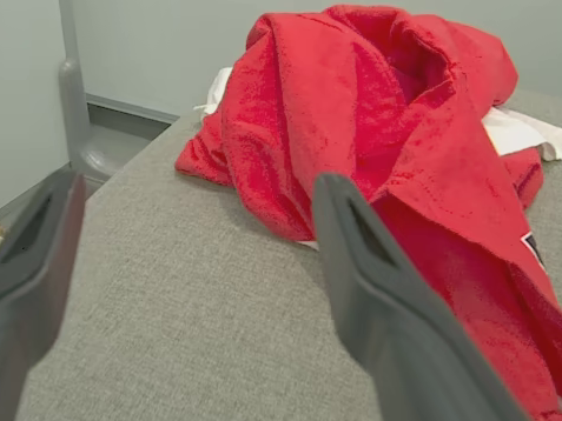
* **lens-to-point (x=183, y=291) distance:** 11.6 inches
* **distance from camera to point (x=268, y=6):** 33.1 inches
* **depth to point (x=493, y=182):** 10.6 inches
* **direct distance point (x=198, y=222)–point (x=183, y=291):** 2.2 inches
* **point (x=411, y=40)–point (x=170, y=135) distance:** 7.6 inches
